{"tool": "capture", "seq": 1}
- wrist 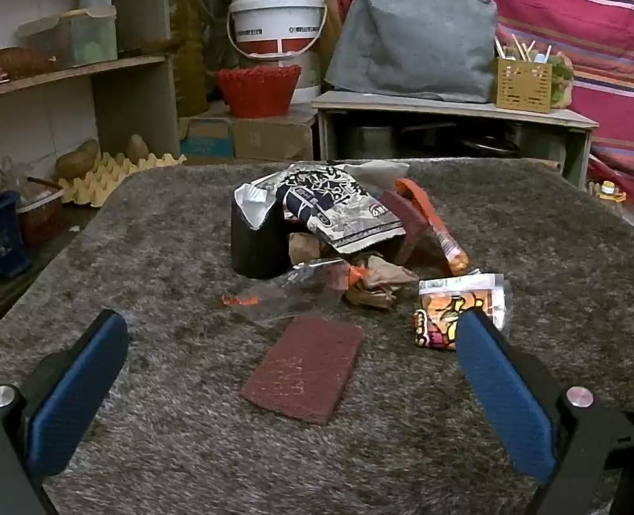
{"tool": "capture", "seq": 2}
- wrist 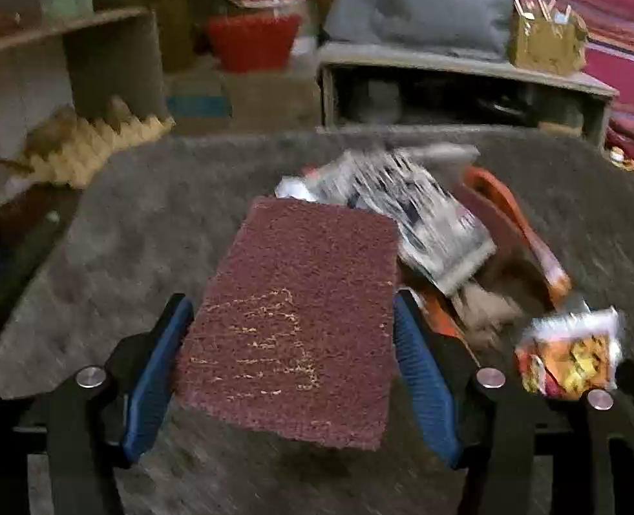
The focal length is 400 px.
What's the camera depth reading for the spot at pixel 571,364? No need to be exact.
About 204 mm
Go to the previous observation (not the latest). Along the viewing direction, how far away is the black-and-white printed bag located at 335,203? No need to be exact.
About 347 mm
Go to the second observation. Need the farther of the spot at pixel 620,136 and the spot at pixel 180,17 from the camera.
The spot at pixel 620,136
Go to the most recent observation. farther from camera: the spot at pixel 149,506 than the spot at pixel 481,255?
No
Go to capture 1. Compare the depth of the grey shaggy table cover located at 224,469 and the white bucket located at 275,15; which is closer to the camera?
The grey shaggy table cover
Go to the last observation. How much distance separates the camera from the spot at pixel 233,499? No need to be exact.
About 175 mm
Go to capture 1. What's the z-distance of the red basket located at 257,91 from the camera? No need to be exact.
About 920 mm
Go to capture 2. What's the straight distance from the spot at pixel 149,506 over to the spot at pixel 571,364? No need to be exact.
About 249 mm
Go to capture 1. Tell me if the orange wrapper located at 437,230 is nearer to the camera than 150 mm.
No
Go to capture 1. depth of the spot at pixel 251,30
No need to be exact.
About 1030 mm
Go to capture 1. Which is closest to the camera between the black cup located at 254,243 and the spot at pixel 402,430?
The spot at pixel 402,430
